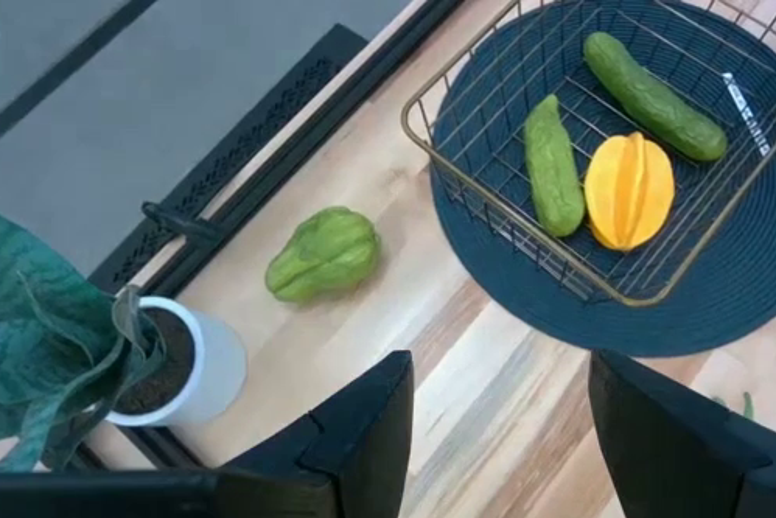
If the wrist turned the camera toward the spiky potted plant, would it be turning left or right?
Left
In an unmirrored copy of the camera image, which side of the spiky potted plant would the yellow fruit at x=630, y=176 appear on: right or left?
Right
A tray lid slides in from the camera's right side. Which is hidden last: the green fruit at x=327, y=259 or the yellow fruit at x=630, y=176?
The green fruit
